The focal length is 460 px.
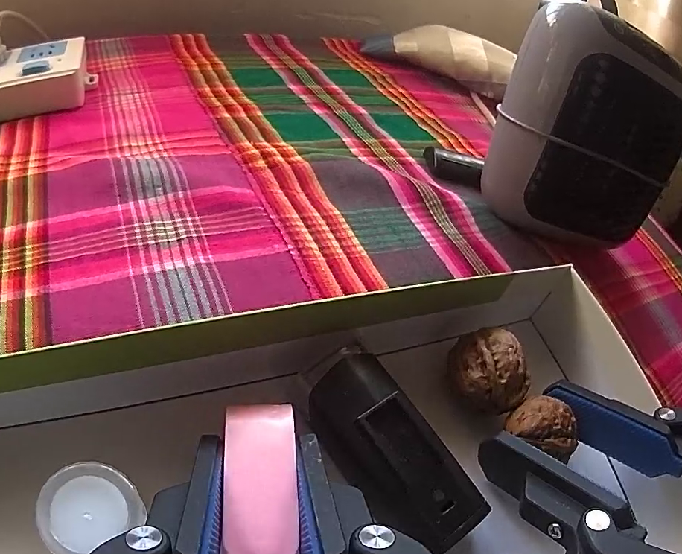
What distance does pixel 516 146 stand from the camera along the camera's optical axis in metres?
0.213

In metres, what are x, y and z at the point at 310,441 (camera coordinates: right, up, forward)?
(-0.007, -0.041, 0.111)

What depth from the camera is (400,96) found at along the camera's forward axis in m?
0.342

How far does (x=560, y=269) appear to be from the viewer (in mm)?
172

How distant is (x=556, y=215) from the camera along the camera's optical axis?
23.0cm

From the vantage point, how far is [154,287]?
0.511 ft

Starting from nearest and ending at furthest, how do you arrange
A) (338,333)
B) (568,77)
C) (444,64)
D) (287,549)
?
(287,549), (338,333), (568,77), (444,64)

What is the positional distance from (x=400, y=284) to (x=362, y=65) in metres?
0.263

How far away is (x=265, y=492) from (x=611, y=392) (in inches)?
5.59

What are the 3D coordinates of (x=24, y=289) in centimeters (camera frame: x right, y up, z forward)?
(-11.5, -0.2, 14.0)

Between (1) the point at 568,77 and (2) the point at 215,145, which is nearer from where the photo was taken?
(1) the point at 568,77

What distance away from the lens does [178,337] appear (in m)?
0.110

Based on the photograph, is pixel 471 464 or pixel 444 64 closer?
pixel 471 464

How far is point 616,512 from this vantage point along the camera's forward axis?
9.3 cm

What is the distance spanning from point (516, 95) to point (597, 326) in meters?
0.115

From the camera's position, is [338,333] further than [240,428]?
Yes

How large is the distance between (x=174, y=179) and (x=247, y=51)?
0.674ft

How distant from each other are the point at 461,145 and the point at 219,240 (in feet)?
0.655

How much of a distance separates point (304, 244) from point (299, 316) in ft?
0.236

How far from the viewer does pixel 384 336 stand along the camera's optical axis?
0.149 metres

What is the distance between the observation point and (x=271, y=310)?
0.118 meters

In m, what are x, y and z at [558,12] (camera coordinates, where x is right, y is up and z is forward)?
(0.107, 0.125, 0.173)

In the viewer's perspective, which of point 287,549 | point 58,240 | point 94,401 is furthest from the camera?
point 58,240
